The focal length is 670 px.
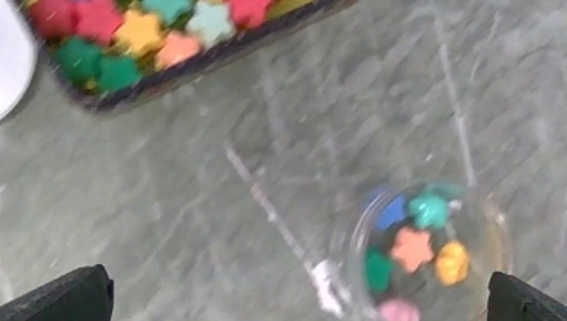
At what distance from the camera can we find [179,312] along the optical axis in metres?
0.348

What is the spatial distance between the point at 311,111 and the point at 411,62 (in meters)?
0.065

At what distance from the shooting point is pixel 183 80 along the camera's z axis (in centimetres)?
34.9

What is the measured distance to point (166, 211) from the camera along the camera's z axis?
0.350 meters

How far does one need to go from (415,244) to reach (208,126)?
0.419 ft

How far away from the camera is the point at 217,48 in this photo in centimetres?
30.9

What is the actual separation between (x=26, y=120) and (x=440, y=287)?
23.9 centimetres

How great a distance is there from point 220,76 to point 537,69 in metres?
0.188

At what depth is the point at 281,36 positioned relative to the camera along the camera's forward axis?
36.2 cm

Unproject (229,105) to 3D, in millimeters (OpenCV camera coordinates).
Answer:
(-28, -29, 360)

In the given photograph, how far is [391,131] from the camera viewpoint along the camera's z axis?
0.374m

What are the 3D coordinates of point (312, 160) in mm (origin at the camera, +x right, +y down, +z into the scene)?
(17, 1, 365)

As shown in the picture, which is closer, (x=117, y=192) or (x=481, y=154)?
(x=117, y=192)

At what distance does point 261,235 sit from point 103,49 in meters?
0.124

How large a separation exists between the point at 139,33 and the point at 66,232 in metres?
0.107

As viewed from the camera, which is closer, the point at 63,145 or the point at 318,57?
the point at 63,145

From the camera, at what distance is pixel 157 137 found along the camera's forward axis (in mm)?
352

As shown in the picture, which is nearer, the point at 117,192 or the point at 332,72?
the point at 117,192

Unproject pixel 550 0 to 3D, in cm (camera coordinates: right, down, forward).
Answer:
(16.1, -9.6, 39.7)

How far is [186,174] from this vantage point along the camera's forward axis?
35.3 cm

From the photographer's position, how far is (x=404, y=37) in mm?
379
